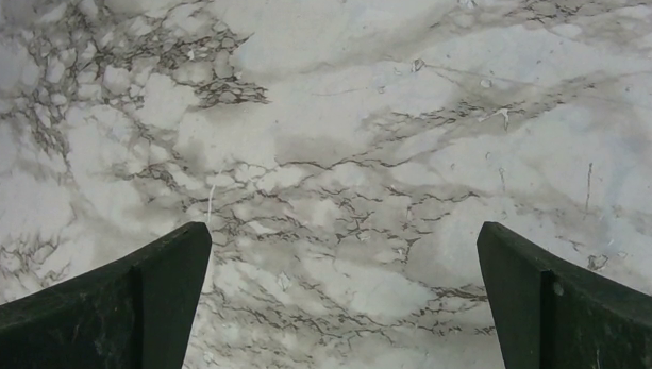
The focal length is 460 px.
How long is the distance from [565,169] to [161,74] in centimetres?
29.9

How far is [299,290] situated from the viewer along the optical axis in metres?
0.264

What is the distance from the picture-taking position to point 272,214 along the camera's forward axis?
28.5cm

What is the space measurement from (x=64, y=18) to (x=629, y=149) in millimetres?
493

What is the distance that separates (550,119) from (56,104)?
414mm

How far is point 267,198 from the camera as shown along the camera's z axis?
0.289m

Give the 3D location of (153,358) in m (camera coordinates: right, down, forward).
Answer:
(-0.040, 0.041, 0.112)

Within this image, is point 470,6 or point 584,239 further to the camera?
point 470,6

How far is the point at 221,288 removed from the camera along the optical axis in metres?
0.291

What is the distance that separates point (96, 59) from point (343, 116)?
26.5cm

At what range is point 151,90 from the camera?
0.369 m

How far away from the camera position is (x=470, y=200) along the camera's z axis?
0.226m

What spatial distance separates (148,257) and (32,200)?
14.52 inches

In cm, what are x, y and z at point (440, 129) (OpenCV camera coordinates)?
(6.2, -3.0, 24.2)

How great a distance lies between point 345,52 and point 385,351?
17.5 cm

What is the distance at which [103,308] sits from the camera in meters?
0.091

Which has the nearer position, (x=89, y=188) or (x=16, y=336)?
(x=16, y=336)

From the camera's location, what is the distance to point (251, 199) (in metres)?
0.295

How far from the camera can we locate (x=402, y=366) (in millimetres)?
225

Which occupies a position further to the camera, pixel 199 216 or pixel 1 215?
pixel 1 215

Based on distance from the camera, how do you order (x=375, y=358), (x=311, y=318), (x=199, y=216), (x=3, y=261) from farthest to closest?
(x=3, y=261) > (x=199, y=216) > (x=311, y=318) > (x=375, y=358)

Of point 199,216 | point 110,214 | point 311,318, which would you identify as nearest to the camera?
point 311,318

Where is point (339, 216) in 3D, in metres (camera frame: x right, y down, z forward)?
(0.008, 0.018, 0.261)
